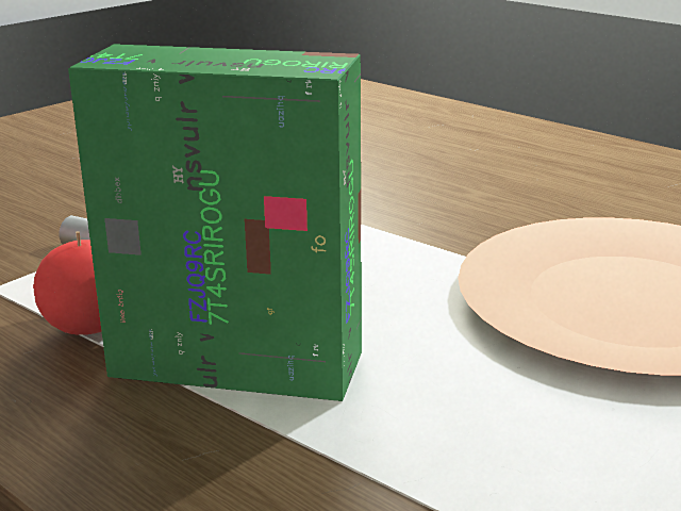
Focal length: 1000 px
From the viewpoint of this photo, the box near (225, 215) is fifty-nine centimetres away.
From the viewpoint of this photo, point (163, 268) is sixty-one centimetres away.
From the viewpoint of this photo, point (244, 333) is sixty-two centimetres away.
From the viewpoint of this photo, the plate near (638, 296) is seventy-four centimetres away.
